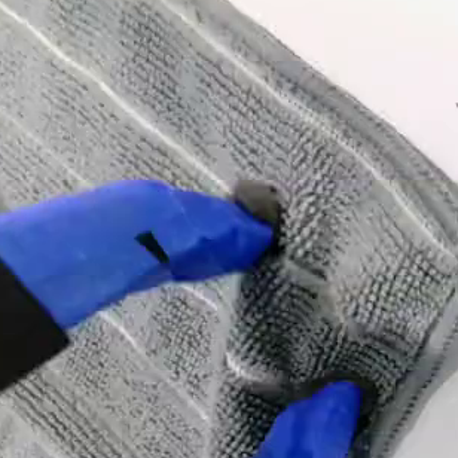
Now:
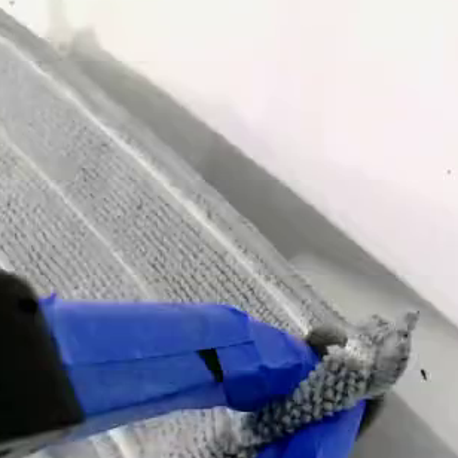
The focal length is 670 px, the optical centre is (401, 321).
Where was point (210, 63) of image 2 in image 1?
out of view
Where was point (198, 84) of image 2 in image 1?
out of view
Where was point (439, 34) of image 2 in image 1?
out of view
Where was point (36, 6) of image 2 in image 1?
out of view
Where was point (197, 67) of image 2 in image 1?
out of view
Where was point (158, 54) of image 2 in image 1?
out of view
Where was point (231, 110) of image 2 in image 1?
out of view
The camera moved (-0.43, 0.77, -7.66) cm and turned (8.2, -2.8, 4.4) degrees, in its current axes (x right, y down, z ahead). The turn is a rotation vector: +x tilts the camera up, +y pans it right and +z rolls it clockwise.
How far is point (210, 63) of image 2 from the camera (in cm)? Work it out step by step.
In image 1: out of view, so can't triangulate
Estimated depth ≈ 21.4 cm
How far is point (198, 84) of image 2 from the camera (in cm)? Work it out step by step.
In image 1: out of view, so can't triangulate
Estimated depth ≈ 21.9 cm
